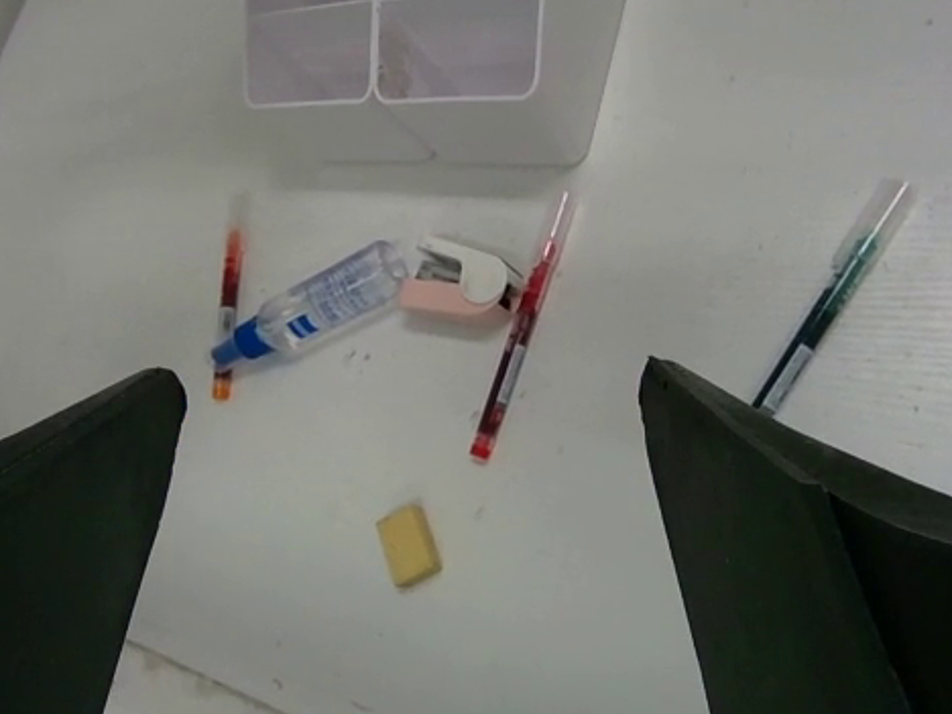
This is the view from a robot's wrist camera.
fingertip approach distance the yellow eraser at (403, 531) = 7 centimeters
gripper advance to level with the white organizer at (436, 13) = 28 centimeters
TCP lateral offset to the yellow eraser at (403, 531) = 1 centimeter left
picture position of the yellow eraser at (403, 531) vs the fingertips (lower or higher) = lower
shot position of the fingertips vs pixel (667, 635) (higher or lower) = higher
